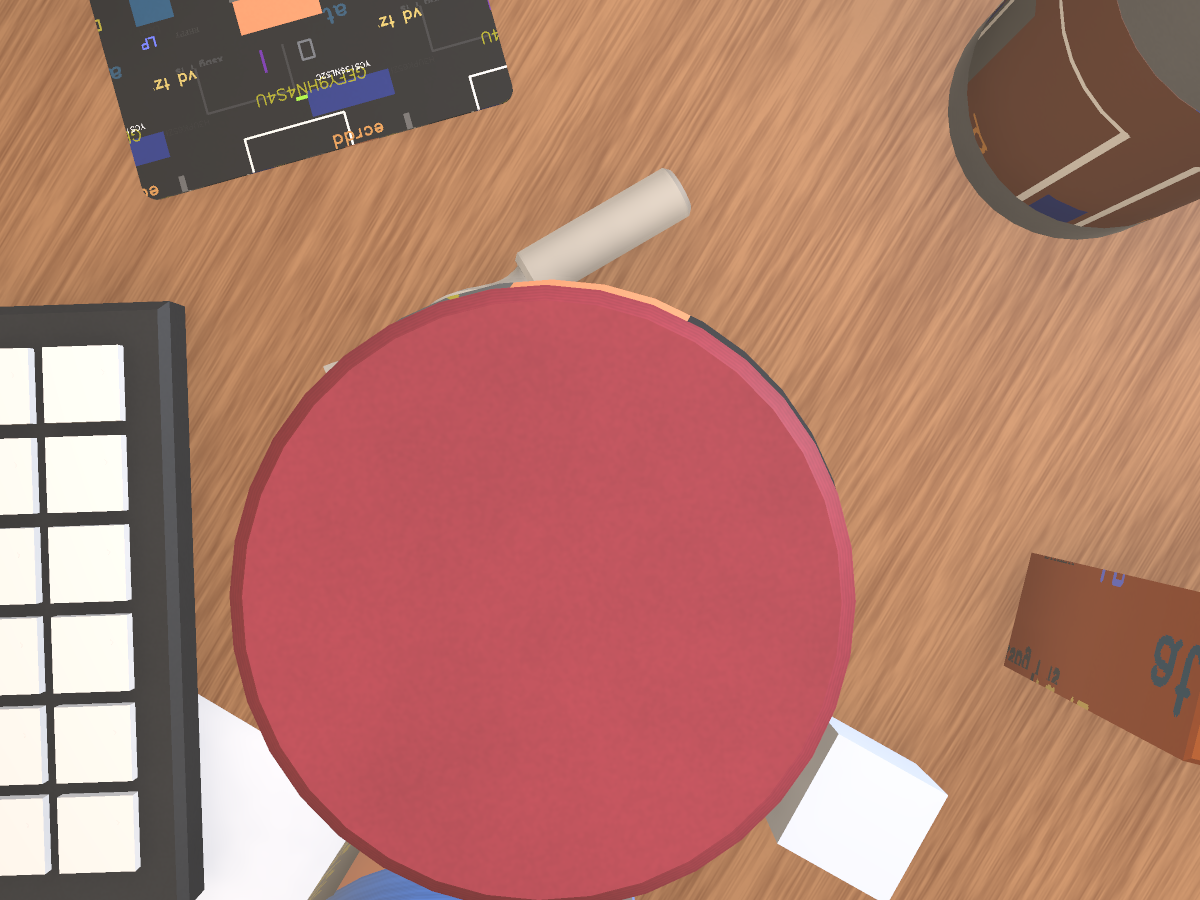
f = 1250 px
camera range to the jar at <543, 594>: 0.139 m.
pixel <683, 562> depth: 0.139 m.
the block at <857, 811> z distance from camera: 0.254 m.
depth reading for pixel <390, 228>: 0.280 m.
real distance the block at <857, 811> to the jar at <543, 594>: 0.141 m.
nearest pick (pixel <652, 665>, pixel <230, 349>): Pixel <652, 665>.
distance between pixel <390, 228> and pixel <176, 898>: 0.152 m.
